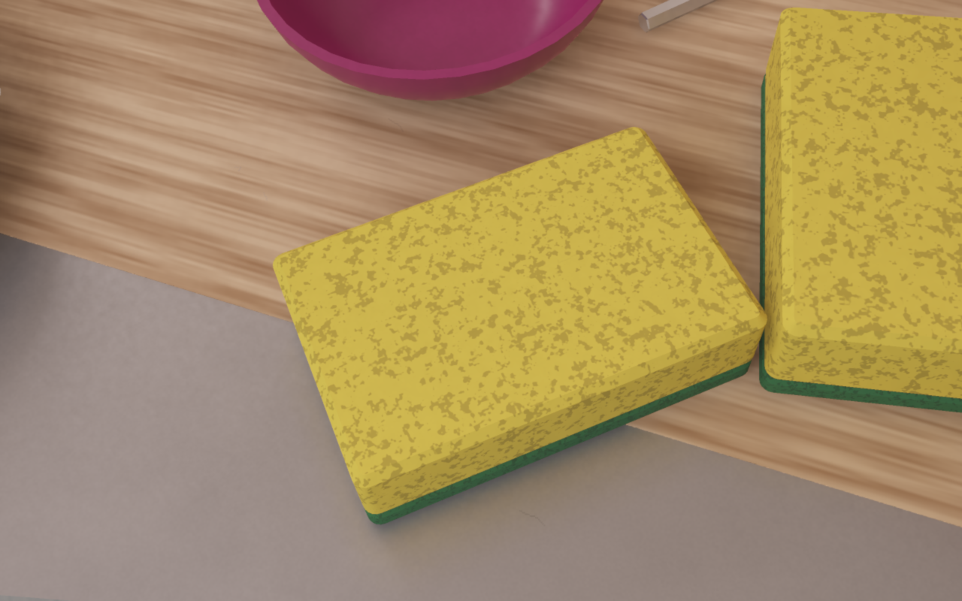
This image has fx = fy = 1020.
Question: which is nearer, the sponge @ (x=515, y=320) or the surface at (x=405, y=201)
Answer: The sponge @ (x=515, y=320)

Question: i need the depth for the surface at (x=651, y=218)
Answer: 23.5 cm

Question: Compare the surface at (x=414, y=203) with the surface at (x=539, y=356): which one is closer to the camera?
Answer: The surface at (x=539, y=356)

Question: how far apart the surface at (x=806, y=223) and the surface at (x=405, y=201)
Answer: 10.4 cm

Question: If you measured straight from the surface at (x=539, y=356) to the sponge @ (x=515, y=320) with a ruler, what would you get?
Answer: 1.0 cm

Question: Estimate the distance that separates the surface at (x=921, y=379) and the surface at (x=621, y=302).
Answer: 6.8 cm

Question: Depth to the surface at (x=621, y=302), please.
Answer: 22.4 cm

